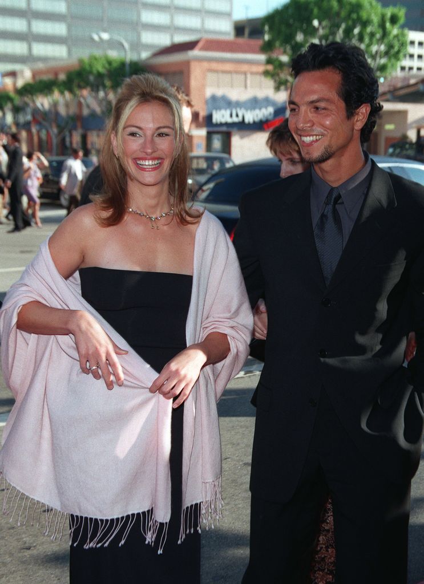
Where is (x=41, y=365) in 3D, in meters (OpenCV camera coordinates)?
(-0.57, 0.25, 2.48)

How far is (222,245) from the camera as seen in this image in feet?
8.59

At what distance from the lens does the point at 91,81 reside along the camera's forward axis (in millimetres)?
60562

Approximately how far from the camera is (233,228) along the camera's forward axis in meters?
7.88

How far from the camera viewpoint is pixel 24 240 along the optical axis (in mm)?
16078

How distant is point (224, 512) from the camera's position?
13.7 ft

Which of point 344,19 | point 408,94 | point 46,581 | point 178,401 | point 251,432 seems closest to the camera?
point 178,401

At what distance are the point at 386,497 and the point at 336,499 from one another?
0.53 feet

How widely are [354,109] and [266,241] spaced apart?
54 centimetres

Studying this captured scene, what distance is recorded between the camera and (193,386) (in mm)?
2539

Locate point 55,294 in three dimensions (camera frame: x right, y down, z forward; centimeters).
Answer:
(-53, 1, 249)

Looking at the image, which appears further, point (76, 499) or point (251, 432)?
point (251, 432)

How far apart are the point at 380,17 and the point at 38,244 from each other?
124 feet

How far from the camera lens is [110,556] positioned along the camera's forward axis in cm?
247

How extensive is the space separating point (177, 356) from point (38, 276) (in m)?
0.55

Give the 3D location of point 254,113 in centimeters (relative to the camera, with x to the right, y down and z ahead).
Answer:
(316, -1321, 5481)

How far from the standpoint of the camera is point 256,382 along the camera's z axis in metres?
6.52

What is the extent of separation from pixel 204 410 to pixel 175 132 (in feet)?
3.22

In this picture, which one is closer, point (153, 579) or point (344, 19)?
point (153, 579)

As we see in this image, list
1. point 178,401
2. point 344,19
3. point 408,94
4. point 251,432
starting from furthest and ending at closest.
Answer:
point 344,19, point 408,94, point 251,432, point 178,401

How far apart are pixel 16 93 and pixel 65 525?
75.9m

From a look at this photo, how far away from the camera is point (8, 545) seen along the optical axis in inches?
149

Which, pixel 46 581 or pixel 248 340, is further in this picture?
pixel 46 581
